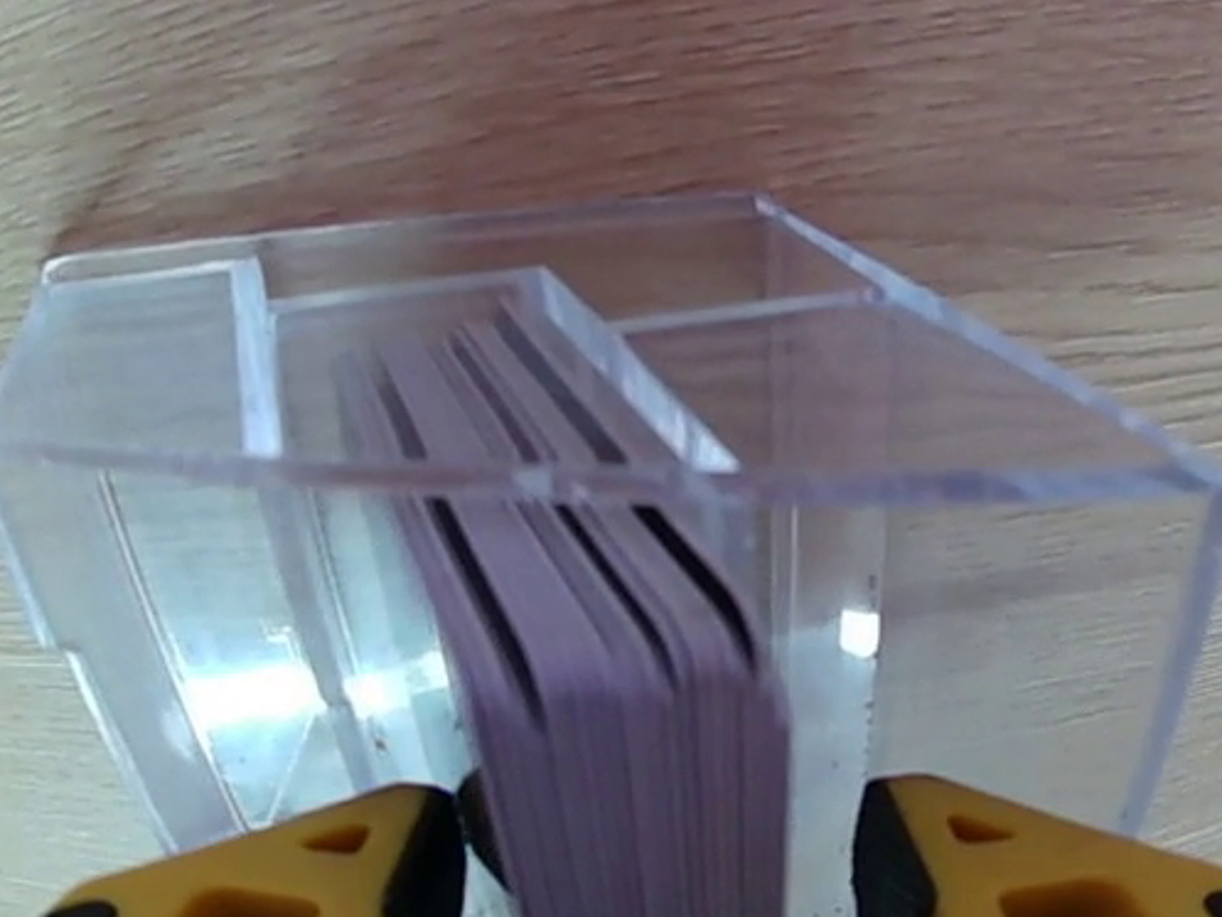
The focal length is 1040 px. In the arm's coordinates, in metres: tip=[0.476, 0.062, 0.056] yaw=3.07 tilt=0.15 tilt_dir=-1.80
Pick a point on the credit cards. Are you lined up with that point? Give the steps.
Credit cards: pixel (613, 647)
Going straight down, the gripper lands at: (670, 829)
Gap right in the picture: about -0.004 m
Gap up in the picture: about 0.029 m
Picture right, in the arm's axes = (cos(yaw), sin(yaw)) = (cos(3.07), sin(3.07)) = (-0.997, 0.072)
Picture up, in the arm's axes = (-sin(yaw), cos(yaw)) = (-0.072, -0.997)
Move = gap right * picture right + gap up * picture up = -0.004 * (-0.997, 0.072) + 0.029 * (-0.072, -0.997) = (0.002, -0.029) m
Target = tip + move = (0.476, 0.062) + (0.002, -0.029) = (0.478, 0.033) m
Distance to move = sqrt(0.002^2 + (-0.029)^2) = 0.029 m
Lined up (within 0.02 m)? 0.029 >= 0.02, so no
